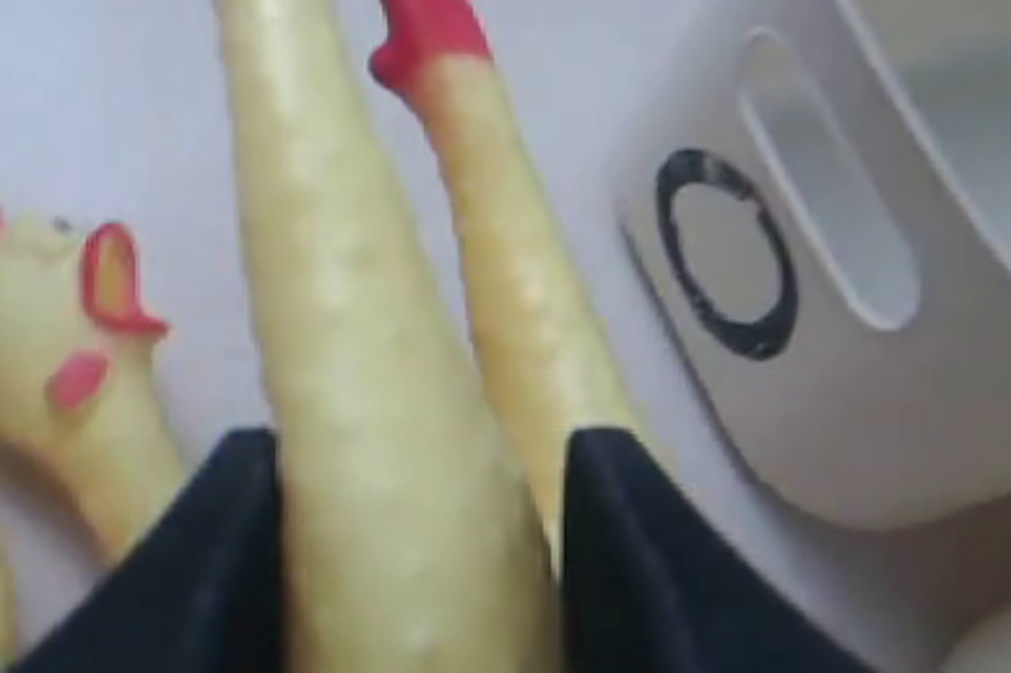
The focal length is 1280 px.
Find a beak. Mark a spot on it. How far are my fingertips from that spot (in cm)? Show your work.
Where the fingertips would meet: pixel (422, 518), depth ≈ 12.0 cm
Beak: pixel (110, 287), depth ≈ 33.4 cm
Ahead = object depth − fingertip depth = 33.4 − 12.0 = 21.4 cm
Right of the fingertips ≈ -8.2 cm
Down from the fingertips ≈ -0.4 cm
Total distance = √(ahead² + right² + down²) = √(21.4² + (-8.2)² + (-0.4)²) = 22.9 cm
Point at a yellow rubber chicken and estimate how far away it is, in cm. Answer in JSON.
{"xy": [48, 331], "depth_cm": 31.6}
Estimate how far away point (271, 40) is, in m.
0.129
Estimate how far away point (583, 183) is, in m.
0.437
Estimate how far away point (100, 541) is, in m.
0.342
